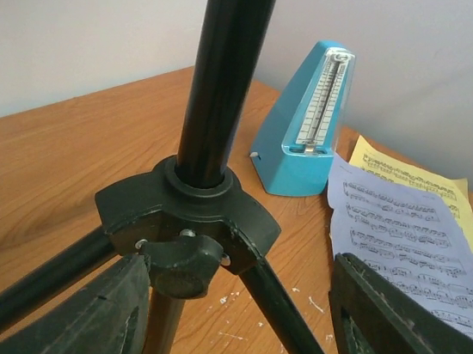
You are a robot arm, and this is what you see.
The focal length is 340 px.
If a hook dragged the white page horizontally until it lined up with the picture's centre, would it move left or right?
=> left
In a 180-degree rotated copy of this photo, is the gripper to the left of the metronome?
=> no
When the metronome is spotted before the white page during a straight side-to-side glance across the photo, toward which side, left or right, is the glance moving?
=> right
